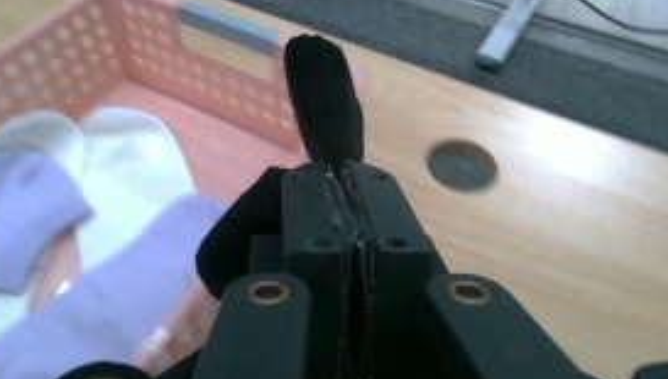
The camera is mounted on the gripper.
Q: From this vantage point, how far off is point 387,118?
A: 40.7 cm from the camera.
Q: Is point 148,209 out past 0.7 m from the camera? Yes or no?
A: No
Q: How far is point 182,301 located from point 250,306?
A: The distance is about 16.1 cm.
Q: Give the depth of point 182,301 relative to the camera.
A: 21.6 cm or so.
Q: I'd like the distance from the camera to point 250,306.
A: It's roughly 6.8 cm from the lens.
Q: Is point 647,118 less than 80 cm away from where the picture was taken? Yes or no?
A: No
